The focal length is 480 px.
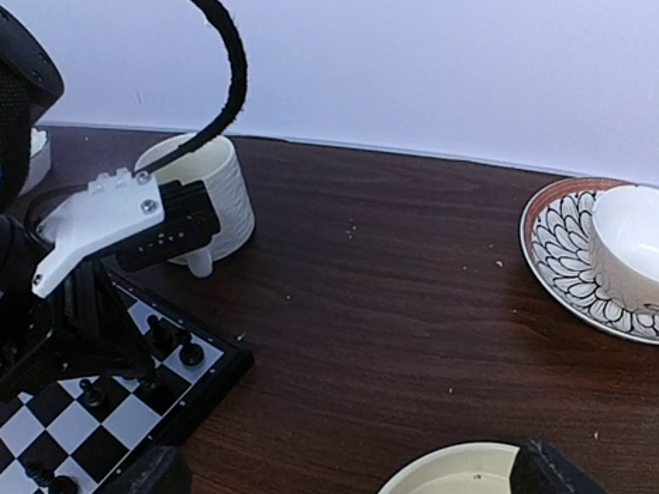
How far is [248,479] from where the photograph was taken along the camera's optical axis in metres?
0.270

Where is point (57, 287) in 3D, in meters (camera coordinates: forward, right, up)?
(0.200, -0.128, -0.021)

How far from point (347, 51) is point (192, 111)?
24.5 cm

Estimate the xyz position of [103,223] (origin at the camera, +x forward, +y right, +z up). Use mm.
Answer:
(201, -103, 10)

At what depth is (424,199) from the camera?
47.3 centimetres

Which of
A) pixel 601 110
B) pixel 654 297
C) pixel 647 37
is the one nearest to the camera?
pixel 654 297

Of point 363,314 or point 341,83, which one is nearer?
point 363,314

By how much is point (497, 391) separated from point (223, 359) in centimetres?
19.1

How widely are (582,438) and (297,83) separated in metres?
0.481

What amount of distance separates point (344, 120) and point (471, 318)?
31.4 centimetres

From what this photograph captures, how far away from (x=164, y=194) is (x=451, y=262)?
0.262 meters

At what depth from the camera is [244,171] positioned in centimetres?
53.2

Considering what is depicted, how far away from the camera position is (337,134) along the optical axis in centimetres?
58.5

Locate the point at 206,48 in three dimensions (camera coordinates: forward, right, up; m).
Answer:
(0.559, -0.159, 0.251)

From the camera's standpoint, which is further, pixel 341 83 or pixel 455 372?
pixel 341 83

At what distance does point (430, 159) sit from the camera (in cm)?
52.7

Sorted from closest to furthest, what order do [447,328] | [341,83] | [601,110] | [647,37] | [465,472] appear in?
[465,472] → [447,328] → [647,37] → [601,110] → [341,83]

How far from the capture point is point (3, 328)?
0.190 metres

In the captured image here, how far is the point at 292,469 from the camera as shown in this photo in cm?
27.5

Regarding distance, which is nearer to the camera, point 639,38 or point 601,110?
point 639,38

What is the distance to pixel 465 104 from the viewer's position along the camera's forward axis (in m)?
0.511

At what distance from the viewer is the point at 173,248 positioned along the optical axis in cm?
22.0

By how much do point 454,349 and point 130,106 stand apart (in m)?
0.577
